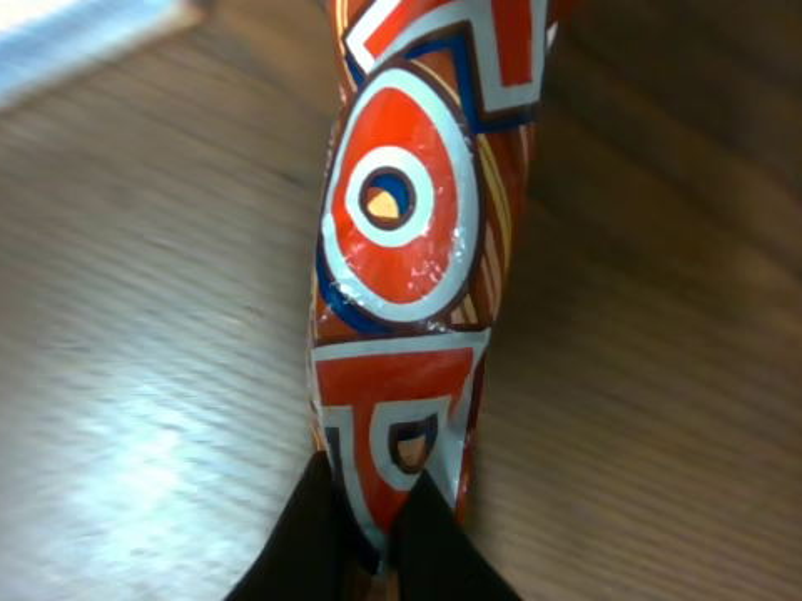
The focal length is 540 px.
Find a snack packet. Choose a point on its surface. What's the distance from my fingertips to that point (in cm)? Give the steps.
Where the fingertips would meet: at (351, 497), depth ≈ 9.5 cm
Snack packet: at (436, 57), depth ≈ 7.1 cm
Ahead = object depth - fingertip depth = 7.1 - 9.5 = -2.4 cm
Right of the fingertips ≈ 1.1 cm
Down from the fingertips ≈ -6.6 cm
Straight-line distance = √(ahead² + right² + down²) = √((-2.4)² + 1.1² + (-6.6)²) = 7.1 cm
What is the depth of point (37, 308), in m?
0.125
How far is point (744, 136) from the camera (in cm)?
12.6
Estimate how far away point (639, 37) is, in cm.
12.3
